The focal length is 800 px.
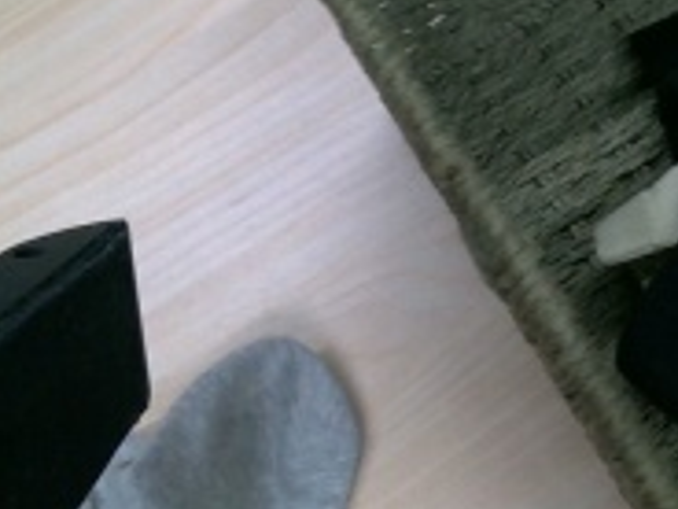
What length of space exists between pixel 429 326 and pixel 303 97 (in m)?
0.088

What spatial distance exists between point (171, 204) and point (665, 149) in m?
0.163

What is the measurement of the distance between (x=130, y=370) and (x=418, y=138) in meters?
0.071

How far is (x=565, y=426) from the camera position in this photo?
23.7 cm

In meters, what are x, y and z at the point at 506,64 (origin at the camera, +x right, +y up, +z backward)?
(0.054, 0.061, -0.251)

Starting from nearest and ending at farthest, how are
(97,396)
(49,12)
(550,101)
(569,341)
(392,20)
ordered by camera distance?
(97,396)
(569,341)
(392,20)
(550,101)
(49,12)

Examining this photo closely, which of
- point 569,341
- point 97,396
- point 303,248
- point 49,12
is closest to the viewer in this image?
point 97,396

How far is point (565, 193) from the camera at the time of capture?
0.789 feet

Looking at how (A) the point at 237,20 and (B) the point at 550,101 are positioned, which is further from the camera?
(A) the point at 237,20

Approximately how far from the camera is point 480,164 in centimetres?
24.9

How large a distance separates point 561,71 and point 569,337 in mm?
142

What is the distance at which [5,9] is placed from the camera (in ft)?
1.020

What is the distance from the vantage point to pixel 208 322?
273mm

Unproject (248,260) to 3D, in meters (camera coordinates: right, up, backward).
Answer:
(-0.028, -0.002, -0.272)

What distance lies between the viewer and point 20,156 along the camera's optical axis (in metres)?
0.300

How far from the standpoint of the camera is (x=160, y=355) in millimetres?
275

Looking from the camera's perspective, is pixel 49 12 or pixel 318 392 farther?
pixel 49 12

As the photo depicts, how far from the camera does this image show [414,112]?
139 millimetres

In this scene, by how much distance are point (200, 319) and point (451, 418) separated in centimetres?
8.8

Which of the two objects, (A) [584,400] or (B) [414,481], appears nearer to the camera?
(A) [584,400]

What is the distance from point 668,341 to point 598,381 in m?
0.073

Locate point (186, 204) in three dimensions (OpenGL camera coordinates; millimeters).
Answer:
(-49, 17, -281)

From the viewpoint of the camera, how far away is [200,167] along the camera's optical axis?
0.281 m
